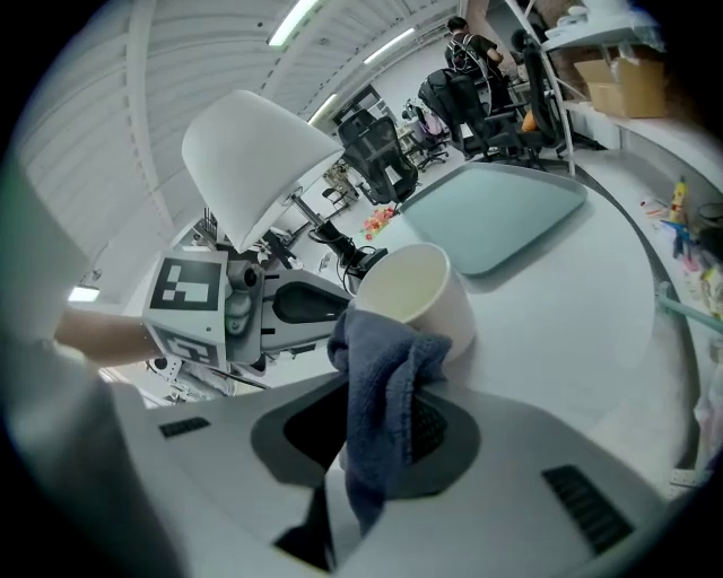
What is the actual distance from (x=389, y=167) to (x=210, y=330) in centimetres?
163.5

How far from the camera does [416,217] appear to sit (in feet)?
1.193

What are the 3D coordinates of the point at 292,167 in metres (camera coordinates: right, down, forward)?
(-0.075, -0.119, 0.141)

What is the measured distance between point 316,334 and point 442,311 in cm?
10.8

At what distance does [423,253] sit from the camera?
0.443 ft

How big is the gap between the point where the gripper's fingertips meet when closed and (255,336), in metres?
0.090

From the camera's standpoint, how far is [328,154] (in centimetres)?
15.7

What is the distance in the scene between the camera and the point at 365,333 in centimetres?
10.3

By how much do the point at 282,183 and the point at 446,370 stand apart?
0.782 ft

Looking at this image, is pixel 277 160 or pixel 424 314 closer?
pixel 424 314

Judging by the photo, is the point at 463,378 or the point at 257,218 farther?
the point at 257,218

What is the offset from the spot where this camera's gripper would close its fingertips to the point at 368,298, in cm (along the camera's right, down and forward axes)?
(0.9, -4.2, 5.2)

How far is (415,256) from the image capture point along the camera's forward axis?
5.57 inches

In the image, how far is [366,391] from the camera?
7.7 centimetres

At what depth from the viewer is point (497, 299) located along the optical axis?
15.0 cm

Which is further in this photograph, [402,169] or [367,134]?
[402,169]

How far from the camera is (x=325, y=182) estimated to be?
3.827 m

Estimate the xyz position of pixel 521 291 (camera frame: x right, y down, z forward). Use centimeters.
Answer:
(15.4, 0.4, 13.6)

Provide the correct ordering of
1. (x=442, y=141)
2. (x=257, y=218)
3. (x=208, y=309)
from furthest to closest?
(x=442, y=141)
(x=257, y=218)
(x=208, y=309)

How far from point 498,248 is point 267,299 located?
0.273 metres

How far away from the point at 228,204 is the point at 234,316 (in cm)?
12.7

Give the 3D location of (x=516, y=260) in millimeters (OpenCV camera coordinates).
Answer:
(170, -31, 156)

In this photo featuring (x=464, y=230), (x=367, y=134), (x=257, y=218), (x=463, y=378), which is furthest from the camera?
(x=367, y=134)

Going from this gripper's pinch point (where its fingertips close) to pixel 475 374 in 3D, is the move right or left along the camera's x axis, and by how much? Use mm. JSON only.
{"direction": "right", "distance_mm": 101}

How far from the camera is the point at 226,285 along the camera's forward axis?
0.116 m

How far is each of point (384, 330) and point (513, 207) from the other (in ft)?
0.907

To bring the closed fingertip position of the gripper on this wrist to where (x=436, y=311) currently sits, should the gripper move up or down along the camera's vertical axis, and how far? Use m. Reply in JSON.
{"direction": "up", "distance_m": 0.038}
